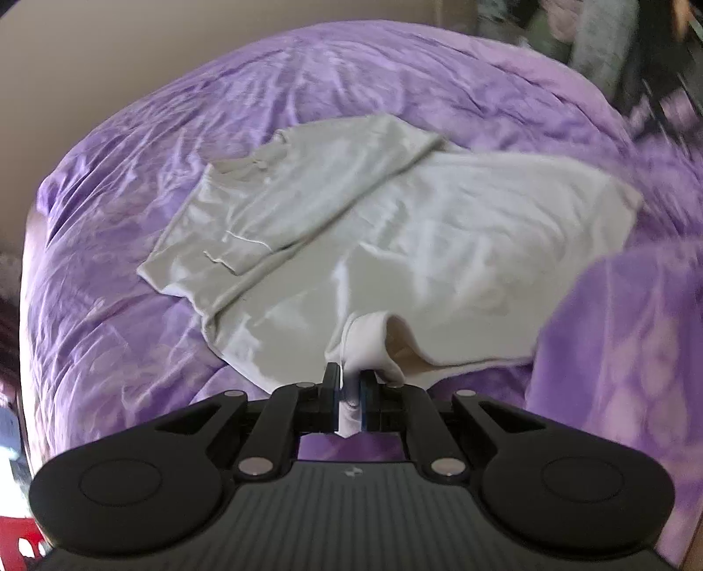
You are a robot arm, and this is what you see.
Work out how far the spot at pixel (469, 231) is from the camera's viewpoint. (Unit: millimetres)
338
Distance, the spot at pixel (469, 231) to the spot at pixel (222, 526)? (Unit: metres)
0.349
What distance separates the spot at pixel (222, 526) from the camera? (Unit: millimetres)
41
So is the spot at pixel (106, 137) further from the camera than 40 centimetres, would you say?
yep
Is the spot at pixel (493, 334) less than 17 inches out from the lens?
yep
